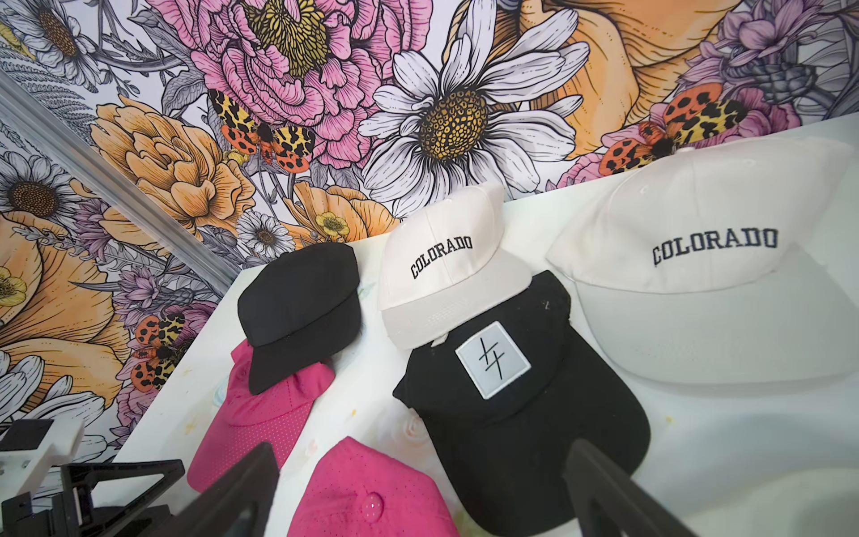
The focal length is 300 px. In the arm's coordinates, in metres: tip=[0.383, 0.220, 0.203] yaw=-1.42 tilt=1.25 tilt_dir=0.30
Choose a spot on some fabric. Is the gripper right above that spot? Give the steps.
Fabric: pixel (368, 495)
Going straight down, the gripper lands at: (524, 524)
Offset right in the picture ≈ -0.096 m
Offset up in the picture ≈ 0.014 m
Picture right, in the arm's axes = (cos(yaw), sin(yaw)) = (cos(-1.42), sin(-1.42)) = (0.150, -0.989)
Picture up, in the arm's axes = (-sin(yaw), cos(yaw)) = (0.989, 0.150)
Move = offset right · picture right + offset up · picture up = -0.096 · (0.150, -0.989) + 0.014 · (0.989, 0.150) = (-0.001, 0.097) m
New position = tip + move = (0.383, 0.220) + (-0.001, 0.097) = (0.382, 0.317) m
Length of the move = √((-0.001)² + 0.097²) = 0.097 m
Lined up (within 0.02 m)? 0.097 ≥ 0.02, so no
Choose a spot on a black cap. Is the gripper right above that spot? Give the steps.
Black cap: pixel (502, 439)
Going straight down, the gripper lands at: (524, 524)
Offset right in the picture ≈ -0.006 m
Offset up in the picture ≈ 0.054 m
Picture right, in the arm's axes = (cos(yaw), sin(yaw)) = (cos(-1.42), sin(-1.42)) = (0.150, -0.989)
Picture up, in the arm's axes = (-sin(yaw), cos(yaw)) = (0.989, 0.150)
Move = offset right · picture right + offset up · picture up = -0.006 · (0.150, -0.989) + 0.054 · (0.989, 0.150) = (0.053, 0.014) m
New position = tip + move = (0.383, 0.220) + (0.053, 0.014) = (0.436, 0.234) m
Length of the move = √(0.053² + 0.014²) = 0.055 m
Lined up (within 0.02 m)? 0.055 ≥ 0.02, so no
